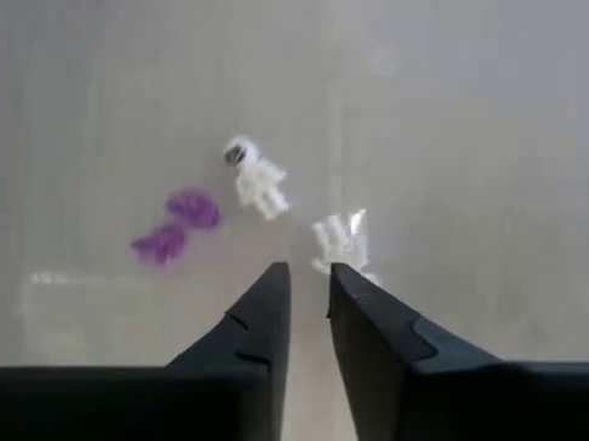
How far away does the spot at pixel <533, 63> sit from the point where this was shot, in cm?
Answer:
It's roughly 13.6 cm from the lens.
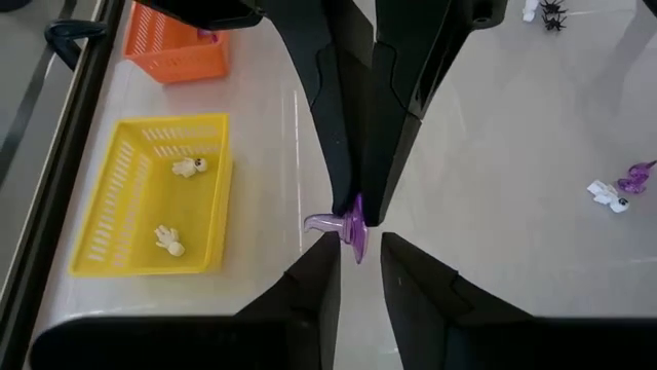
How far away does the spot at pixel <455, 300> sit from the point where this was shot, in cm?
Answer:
It's roughly 6.3 cm from the lens.
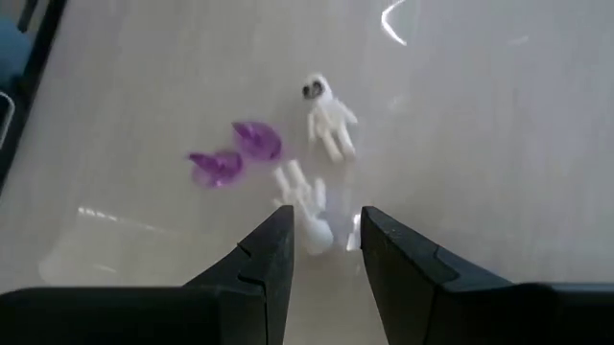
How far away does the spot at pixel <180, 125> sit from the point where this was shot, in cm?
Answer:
It's roughly 14.6 cm from the lens.
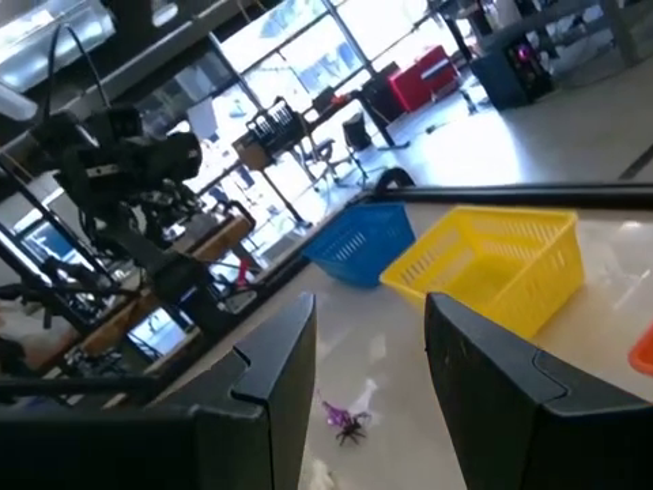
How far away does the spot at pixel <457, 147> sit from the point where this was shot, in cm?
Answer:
It's roughly 340.7 cm from the lens.
